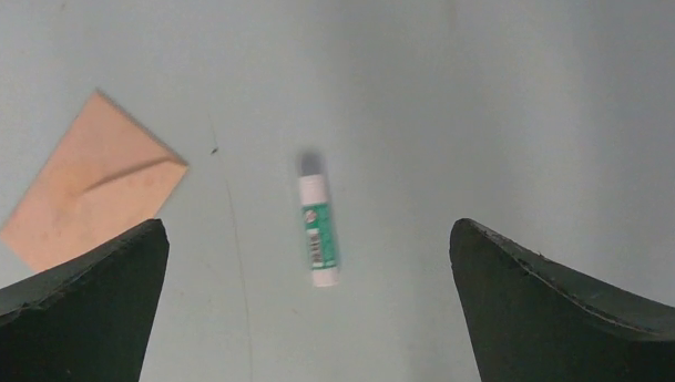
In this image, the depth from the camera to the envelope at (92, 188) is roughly 39.5 centimetres.
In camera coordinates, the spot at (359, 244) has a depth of 36.1 centimetres.
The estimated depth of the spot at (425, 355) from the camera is 35.4 centimetres.
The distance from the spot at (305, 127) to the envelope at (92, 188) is 19.3 centimetres.
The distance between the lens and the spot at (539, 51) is 34.2 centimetres.
